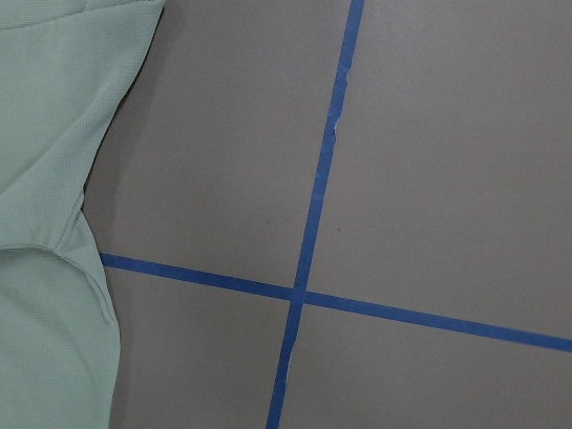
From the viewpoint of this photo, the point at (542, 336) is 383 mm away.
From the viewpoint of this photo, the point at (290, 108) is 372 mm away.
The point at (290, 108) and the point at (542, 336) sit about 264 mm from each other.
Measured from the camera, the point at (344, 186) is 375 mm away.
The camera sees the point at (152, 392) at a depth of 382 mm.
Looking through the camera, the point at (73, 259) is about 364 mm away.
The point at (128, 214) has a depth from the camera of 375 mm.
